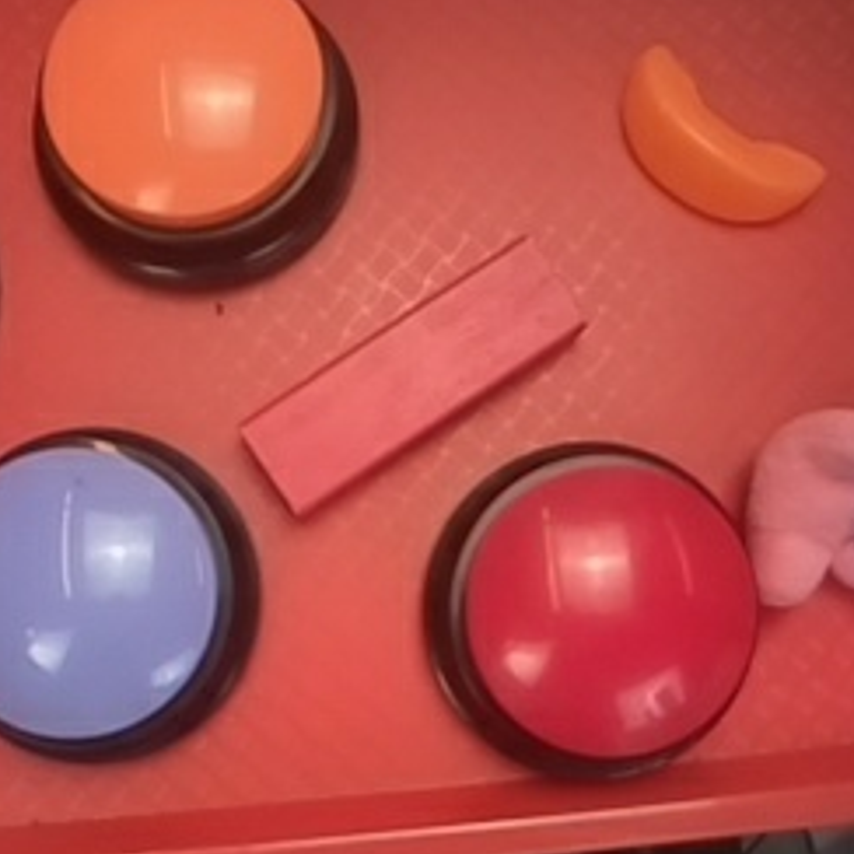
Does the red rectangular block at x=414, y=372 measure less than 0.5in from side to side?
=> Nope.
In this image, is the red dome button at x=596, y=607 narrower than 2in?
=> Nope.
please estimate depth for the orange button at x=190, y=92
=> From the viewpoint of this photo, the orange button at x=190, y=92 is 10.9in away.
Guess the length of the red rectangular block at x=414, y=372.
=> From one end to the other, the red rectangular block at x=414, y=372 is roughly 3.5in.
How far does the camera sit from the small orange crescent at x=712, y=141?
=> In camera coordinates, the small orange crescent at x=712, y=141 has a depth of 12.0in.
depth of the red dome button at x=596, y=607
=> In camera coordinates, the red dome button at x=596, y=607 has a depth of 10.6in.
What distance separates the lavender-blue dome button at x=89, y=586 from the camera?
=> The lavender-blue dome button at x=89, y=586 lies at roughly 10.6in from the camera.
